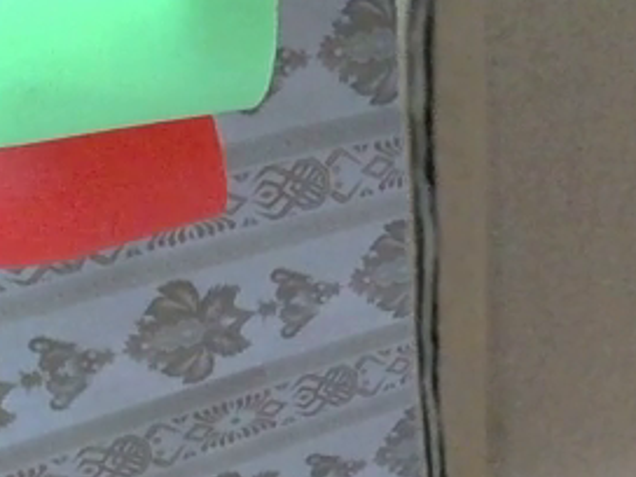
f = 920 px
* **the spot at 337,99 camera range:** 0.515 m
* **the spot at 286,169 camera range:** 0.521 m
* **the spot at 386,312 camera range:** 0.582 m
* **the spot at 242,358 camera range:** 0.558 m
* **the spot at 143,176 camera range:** 0.264 m
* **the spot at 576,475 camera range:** 0.107 m
